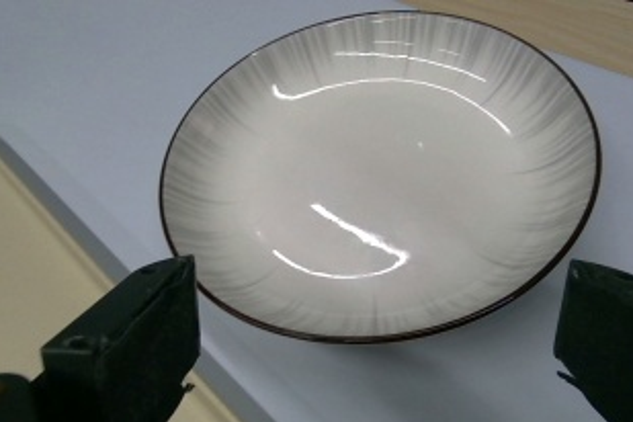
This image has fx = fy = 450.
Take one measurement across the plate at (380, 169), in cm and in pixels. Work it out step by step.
Physical size ≈ 17.4 cm
Opposite edges: (162, 177), (599, 177)
Size in pixels = 599 - 162 = 437 px
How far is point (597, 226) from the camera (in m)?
0.186
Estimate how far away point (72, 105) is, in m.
0.288
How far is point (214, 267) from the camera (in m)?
0.184
